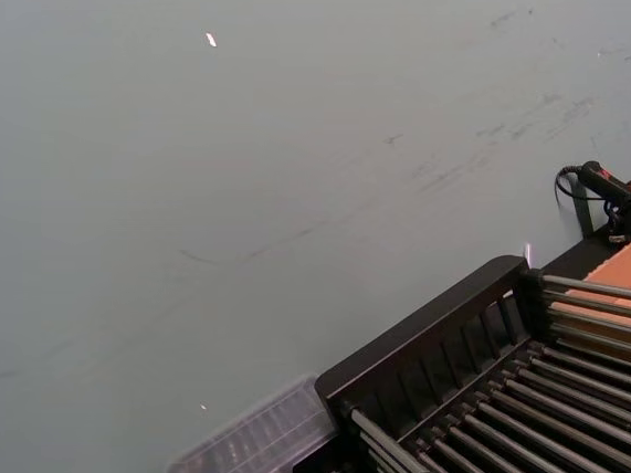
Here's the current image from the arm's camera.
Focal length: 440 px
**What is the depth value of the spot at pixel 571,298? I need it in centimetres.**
Approximately 35.0 cm.

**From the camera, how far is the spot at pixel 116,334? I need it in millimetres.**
Approximately 360 mm.

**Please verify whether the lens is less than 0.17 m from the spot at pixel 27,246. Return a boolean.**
False

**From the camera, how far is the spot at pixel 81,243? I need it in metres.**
Approximately 0.343 m.

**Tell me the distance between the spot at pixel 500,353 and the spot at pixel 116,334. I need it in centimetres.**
Approximately 32.8 cm.

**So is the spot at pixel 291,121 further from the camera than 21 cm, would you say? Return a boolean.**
True

